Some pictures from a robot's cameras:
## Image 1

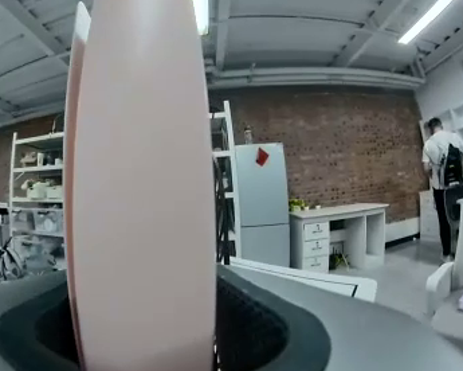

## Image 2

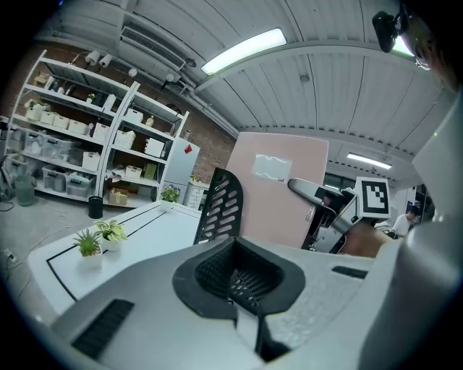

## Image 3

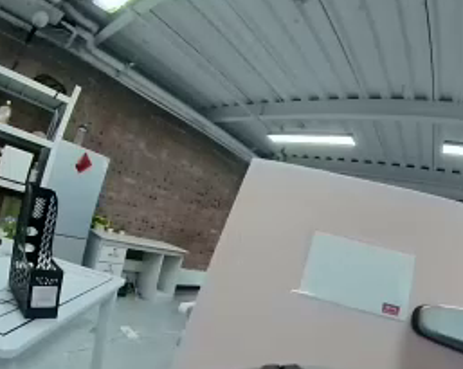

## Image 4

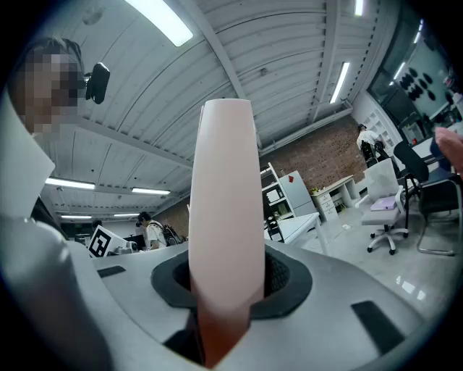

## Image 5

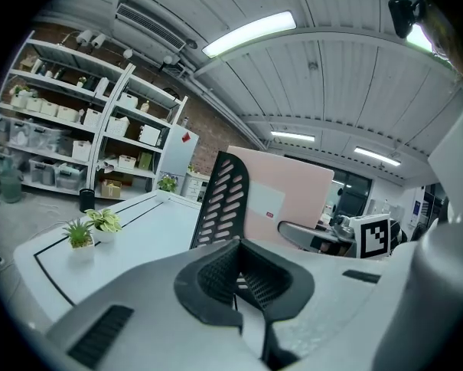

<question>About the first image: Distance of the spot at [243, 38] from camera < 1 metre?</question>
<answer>No</answer>
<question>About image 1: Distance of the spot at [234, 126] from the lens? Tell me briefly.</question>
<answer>Approximately 2.92 metres.</answer>
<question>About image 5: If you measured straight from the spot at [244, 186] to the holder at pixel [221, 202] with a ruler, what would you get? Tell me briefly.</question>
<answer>~0.07 metres</answer>
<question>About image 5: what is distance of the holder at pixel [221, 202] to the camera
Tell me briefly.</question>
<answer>Estimated at 0.27 metres.</answer>
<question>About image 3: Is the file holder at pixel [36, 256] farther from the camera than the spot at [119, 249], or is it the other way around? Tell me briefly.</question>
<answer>The spot at [119, 249], I'd say.</answer>
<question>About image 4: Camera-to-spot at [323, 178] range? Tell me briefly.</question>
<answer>2.85 metres from the camera.</answer>
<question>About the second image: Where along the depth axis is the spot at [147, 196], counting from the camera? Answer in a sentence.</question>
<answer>The spot at [147, 196] sits about 2.09 metres away.</answer>
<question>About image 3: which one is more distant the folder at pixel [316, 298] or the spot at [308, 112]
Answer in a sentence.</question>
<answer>My answer is the spot at [308, 112].</answer>
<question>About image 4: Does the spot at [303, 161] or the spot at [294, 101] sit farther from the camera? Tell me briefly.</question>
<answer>The spot at [303, 161], by depth.</answer>
